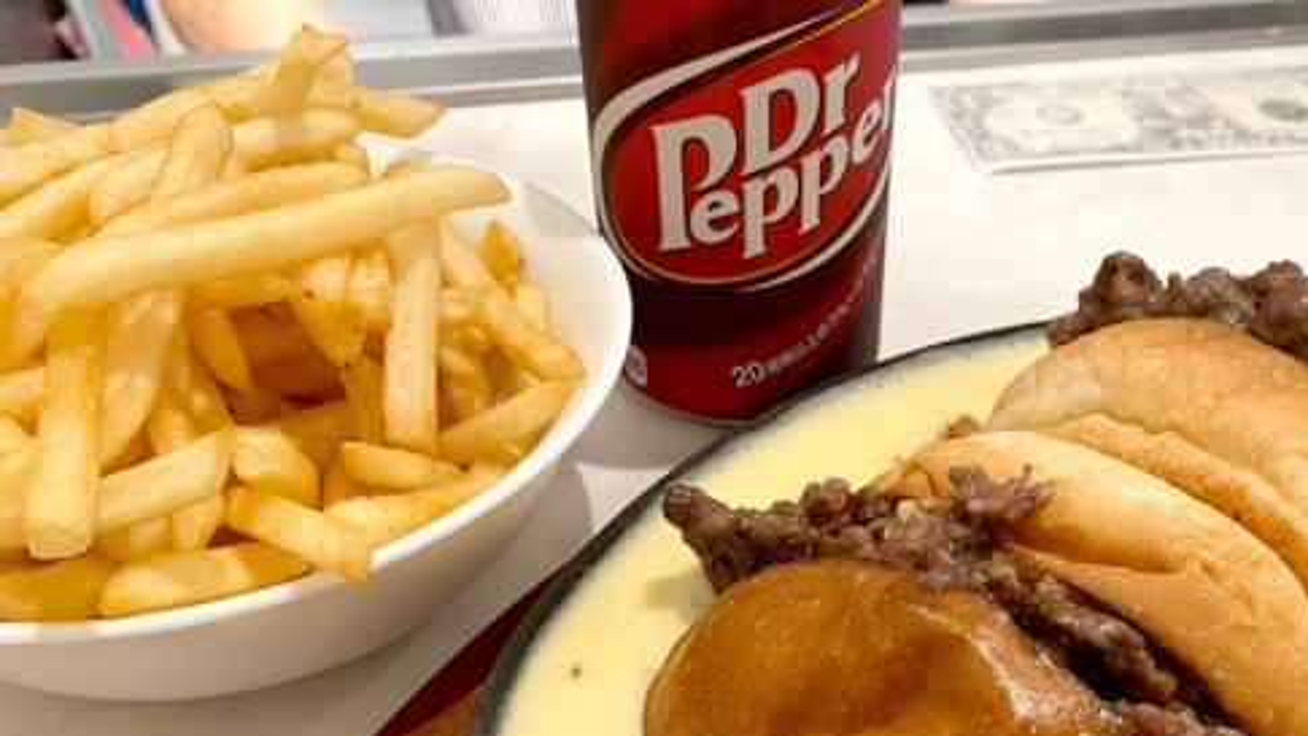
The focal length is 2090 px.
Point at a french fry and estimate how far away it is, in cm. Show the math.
Position in the image: (252, 241)
Endpoints: (25, 289), (505, 187)
Span in the image = √((505 - 25)² + (289 - 187)²) = 491 px
True span ≈ 10.0 cm
Distance from the camera = focal length · true span / span in the image = 2090 · 10.0 / 491 = 42.6 cm
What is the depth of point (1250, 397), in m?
0.407
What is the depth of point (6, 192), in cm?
45.8
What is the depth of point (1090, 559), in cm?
39.5
